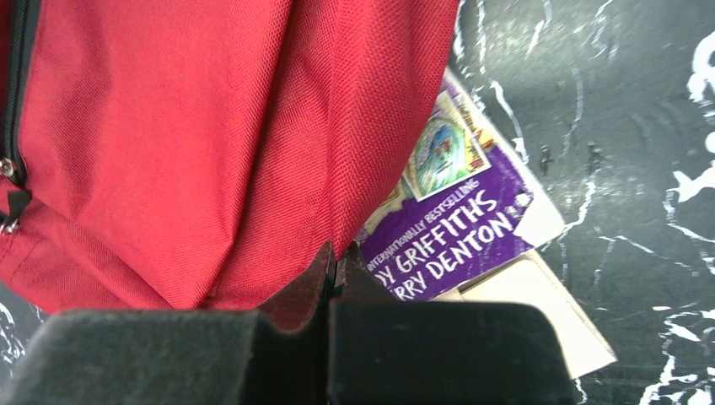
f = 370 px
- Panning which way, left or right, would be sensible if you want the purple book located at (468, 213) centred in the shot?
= right
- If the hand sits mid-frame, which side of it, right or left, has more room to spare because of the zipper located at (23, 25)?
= right
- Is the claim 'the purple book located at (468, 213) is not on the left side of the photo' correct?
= yes
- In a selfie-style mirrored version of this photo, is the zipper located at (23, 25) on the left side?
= no
